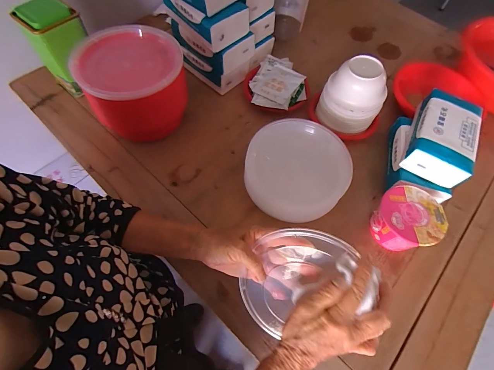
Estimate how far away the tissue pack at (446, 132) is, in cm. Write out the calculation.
Edge pixels: (458, 97), (431, 182)
Real span ≈ 15.3 cm
Apparent span = √((458 − 431)² + (182 − 97)²) = 89 px
Focal length ≈ 270 px
Depth = focal length × real span ÷ apparent span = 270 × 15.3 ÷ 89 = 46.4 cm
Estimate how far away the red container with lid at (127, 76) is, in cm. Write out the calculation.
Edge pixels: (69, 71), (185, 71)
Real span ≈ 21.1 cm
Apparent span = 185 − 69 = 116 px
Depth = focal length × real span ÷ apparent span = 270 × 21.1 ÷ 116 = 49.1 cm
